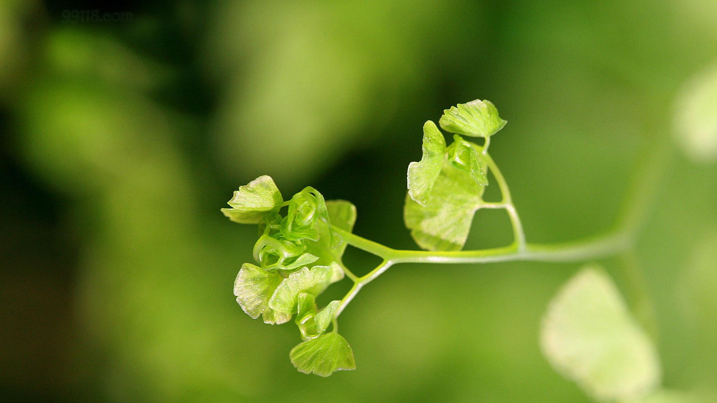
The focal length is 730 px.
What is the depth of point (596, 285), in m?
0.093
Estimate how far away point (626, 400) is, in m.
0.093
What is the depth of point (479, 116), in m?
0.061
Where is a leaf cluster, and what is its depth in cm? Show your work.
Position in the image: (295, 267)
Endpoints: (268, 176), (322, 375)
Apparent size = sqrt((322 - 268)^2 + (375 - 176)^2) = 206 px
Actual size ≈ 1.7 cm
Depth = focal length * actual size / apparent size = 730 * 1.7 / 206 = 6.0 cm
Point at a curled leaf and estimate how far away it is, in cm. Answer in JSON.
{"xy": [444, 212], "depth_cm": 6.7}
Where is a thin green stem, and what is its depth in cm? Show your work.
Position in the image: (506, 200)
Endpoints: (485, 139), (524, 248)
Apparent size = sqrt((524 - 485)^2 + (248 - 139)^2) = 116 px
Actual size ≈ 1.1 cm
Depth = focal length * actual size / apparent size = 730 * 1.1 / 116 = 6.9 cm
